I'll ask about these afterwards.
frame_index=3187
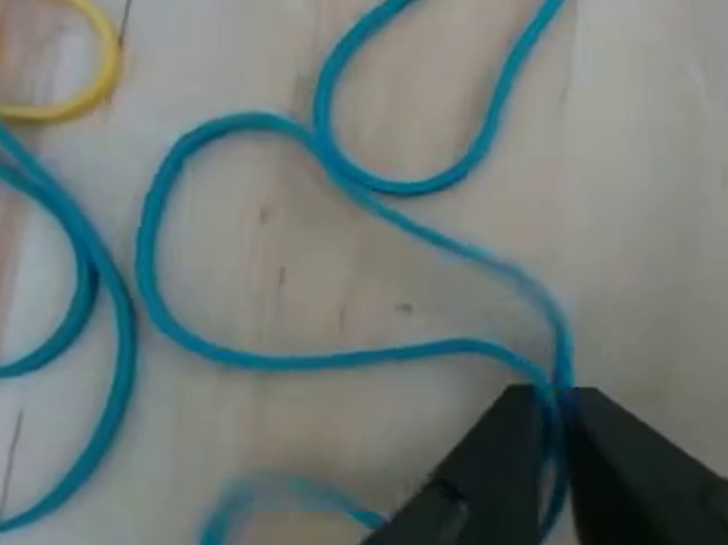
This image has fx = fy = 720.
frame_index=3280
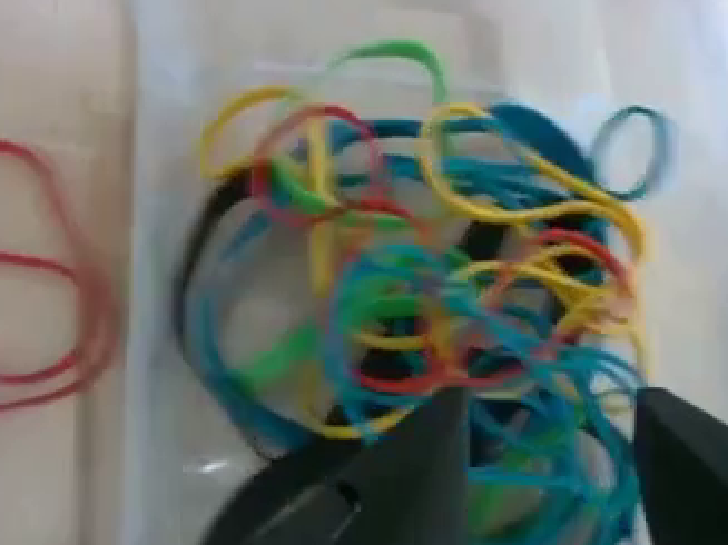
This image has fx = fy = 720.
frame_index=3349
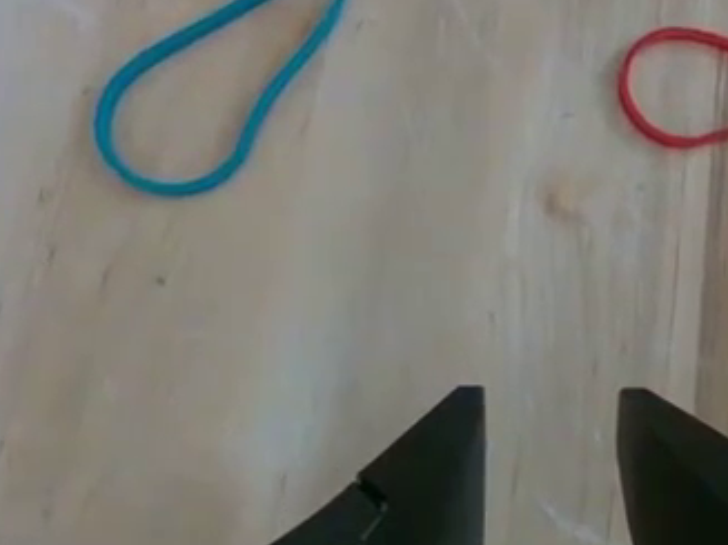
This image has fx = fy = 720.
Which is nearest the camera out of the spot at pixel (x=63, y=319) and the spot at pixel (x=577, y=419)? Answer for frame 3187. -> the spot at pixel (x=577, y=419)
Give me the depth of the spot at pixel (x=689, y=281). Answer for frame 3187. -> about 0.104 m
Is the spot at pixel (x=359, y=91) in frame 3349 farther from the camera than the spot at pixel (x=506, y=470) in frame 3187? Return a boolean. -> true
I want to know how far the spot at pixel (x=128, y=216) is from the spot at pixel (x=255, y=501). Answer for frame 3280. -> about 0.091 m
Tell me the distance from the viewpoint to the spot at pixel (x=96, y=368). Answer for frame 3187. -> about 0.128 m
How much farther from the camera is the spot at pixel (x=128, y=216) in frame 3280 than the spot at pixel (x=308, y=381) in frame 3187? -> 0.098 m
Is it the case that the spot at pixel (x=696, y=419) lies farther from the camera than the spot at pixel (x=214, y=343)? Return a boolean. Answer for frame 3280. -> false
